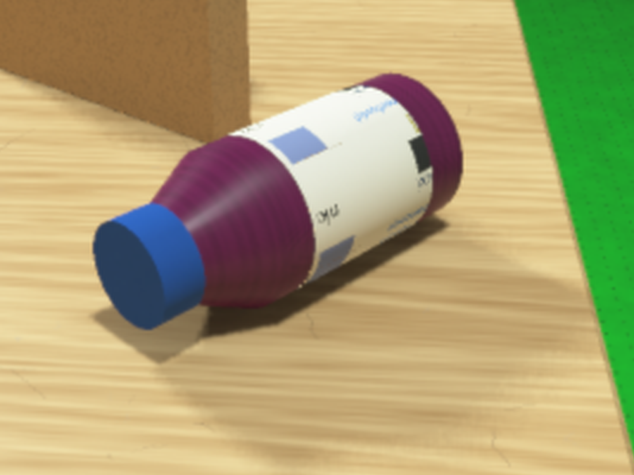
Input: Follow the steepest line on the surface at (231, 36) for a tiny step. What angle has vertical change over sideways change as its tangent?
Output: roughly 90°
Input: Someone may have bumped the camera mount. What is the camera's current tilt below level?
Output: roughly 30°
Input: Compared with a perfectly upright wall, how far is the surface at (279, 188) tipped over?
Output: roughly 45°
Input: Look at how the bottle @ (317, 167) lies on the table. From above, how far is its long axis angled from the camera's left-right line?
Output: roughly 46°
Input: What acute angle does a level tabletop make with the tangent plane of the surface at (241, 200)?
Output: roughly 46°
